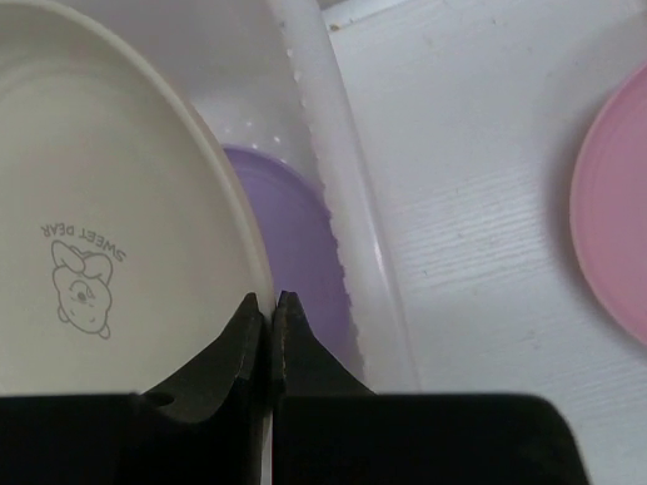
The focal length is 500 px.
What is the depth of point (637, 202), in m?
0.293
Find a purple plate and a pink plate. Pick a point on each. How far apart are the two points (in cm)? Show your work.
Purple plate: pixel (293, 217), depth ≈ 32.9 cm
Pink plate: pixel (630, 207), depth ≈ 29.3 cm
Offset in the image plane ≈ 20.1 cm
Depth offset = 32.9 - 29.3 = 3.6 cm
Total distance = sqrt(offset in the image plane^2 + depth offset^2) = sqrt(20.1^2 + 3.6^2) = 20.4 cm
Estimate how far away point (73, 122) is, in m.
0.169
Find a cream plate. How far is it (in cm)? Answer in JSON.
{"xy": [76, 245], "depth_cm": 18.1}
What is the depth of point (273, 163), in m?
0.330
